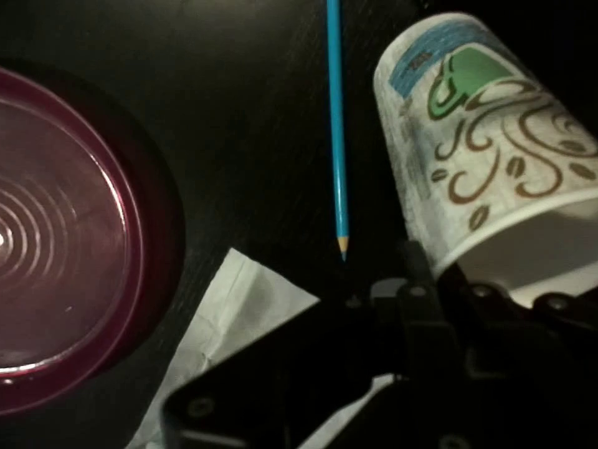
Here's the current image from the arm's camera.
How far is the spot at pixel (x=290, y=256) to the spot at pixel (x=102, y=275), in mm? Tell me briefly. It comes to 105 mm.
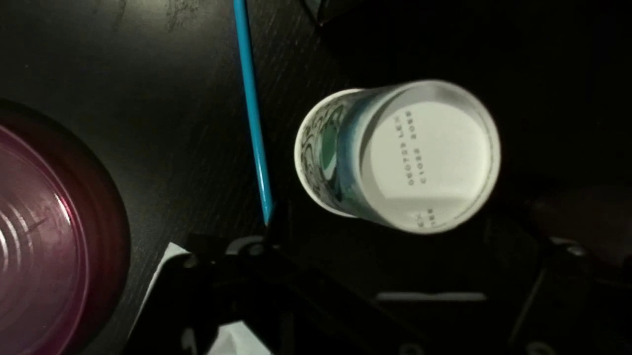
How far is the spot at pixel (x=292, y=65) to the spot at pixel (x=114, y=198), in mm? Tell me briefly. It comes to 144 mm.
